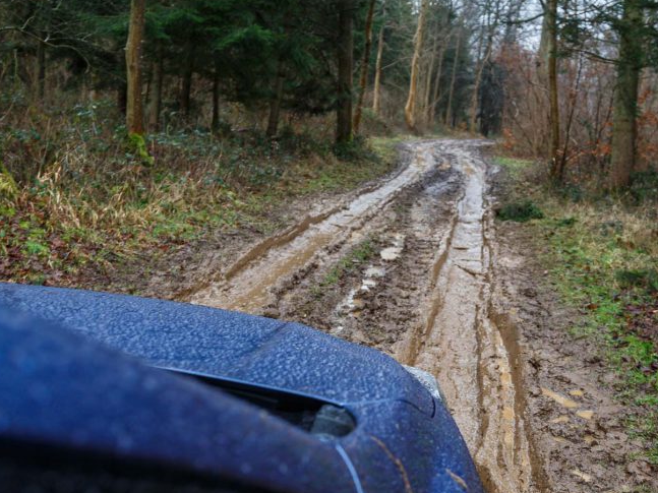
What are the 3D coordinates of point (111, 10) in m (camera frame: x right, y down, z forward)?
(-4.83, -5.30, 13.27)

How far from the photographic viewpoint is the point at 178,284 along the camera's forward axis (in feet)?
21.3

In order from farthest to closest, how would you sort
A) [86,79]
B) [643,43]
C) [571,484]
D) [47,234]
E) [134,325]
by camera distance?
[86,79], [643,43], [47,234], [571,484], [134,325]

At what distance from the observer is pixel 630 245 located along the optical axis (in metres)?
8.27

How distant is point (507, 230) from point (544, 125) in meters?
12.1

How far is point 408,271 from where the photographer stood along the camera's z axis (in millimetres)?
7342

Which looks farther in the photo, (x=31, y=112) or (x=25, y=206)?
(x=31, y=112)

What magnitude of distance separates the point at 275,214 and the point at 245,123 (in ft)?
31.3

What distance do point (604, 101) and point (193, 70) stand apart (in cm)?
1186

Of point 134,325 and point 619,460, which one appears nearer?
point 134,325

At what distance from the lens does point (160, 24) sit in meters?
11.4

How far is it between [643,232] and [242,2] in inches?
374

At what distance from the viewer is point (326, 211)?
406 inches

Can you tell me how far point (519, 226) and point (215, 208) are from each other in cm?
572

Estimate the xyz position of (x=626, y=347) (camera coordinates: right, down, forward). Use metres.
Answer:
(2.99, 1.01, 5.25)

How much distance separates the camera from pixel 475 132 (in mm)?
43809

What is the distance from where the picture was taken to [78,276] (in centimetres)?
657

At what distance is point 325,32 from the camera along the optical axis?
1739 centimetres

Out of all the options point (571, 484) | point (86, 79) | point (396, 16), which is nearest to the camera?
point (571, 484)

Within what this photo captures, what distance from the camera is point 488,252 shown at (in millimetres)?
8652

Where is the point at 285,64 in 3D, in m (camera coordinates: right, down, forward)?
(-1.19, -5.16, 16.10)

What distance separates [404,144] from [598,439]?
2463 cm

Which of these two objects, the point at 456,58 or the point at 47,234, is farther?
the point at 456,58
